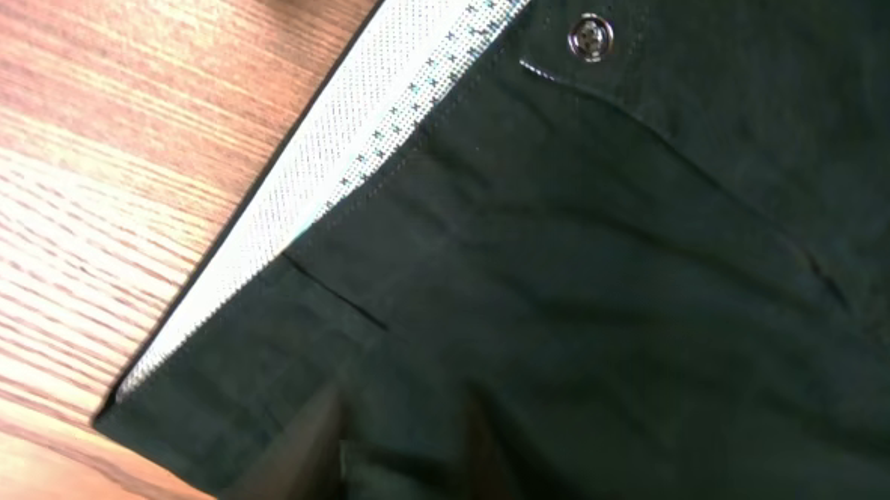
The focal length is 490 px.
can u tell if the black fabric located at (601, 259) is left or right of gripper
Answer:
right
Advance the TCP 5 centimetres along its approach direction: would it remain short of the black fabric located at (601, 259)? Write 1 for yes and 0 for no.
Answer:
1
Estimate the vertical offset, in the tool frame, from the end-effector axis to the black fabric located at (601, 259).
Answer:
down: 2.3 centimetres
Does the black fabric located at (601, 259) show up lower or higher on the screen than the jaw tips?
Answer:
higher
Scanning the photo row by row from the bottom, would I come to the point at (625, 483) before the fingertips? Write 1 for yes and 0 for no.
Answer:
1
